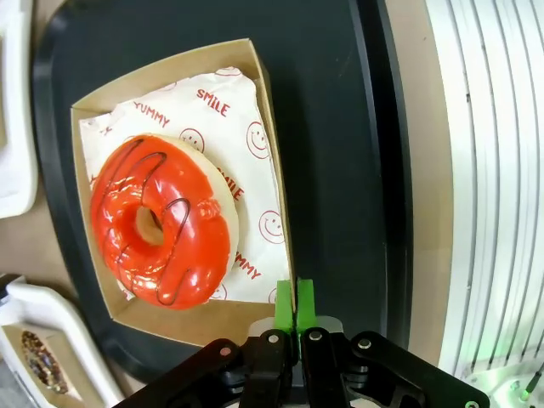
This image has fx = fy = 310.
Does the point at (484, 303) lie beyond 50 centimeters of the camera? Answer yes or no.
No
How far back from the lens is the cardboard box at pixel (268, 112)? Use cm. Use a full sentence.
Along the camera's viewing axis, the cardboard box at pixel (268, 112) is 12.8 centimeters out.
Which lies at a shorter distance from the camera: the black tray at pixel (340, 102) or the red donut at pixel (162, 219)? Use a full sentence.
Looking at the black tray at pixel (340, 102) and the red donut at pixel (162, 219), the camera sits closer to the red donut.
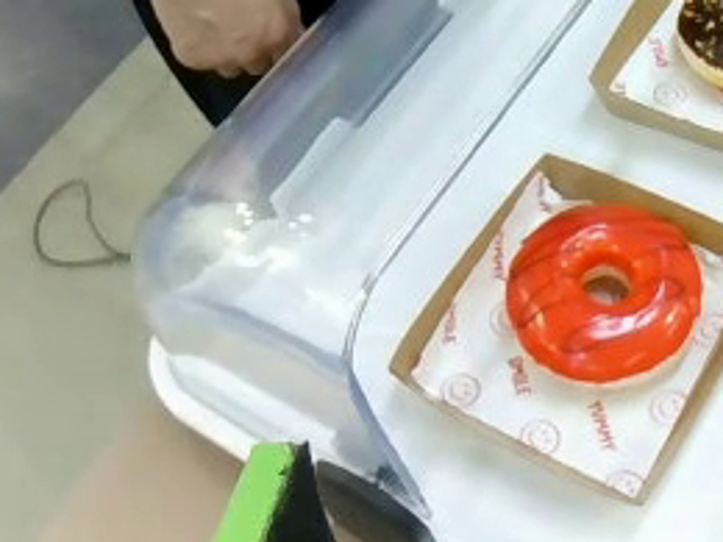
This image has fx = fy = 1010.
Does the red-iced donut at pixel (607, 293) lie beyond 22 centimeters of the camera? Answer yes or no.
Yes
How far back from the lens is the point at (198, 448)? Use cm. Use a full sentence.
Along the camera's viewing axis, the point at (198, 448) is 48.9 centimeters out.
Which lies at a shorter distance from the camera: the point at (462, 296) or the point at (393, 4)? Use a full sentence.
Looking at the point at (462, 296) and the point at (393, 4), the camera sits closer to the point at (393, 4).
